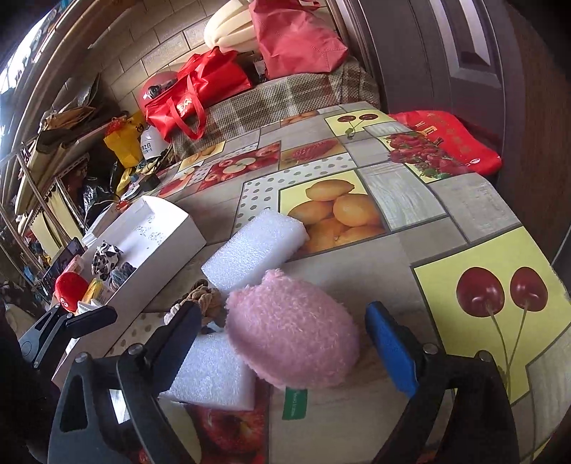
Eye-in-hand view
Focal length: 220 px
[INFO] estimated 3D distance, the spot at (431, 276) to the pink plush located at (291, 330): 10.4 cm
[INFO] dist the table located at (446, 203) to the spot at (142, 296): 31.3 cm
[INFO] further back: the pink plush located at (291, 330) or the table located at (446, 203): the table
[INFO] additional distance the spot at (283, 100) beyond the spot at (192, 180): 13.7 cm
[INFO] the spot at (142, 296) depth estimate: 19.5 cm
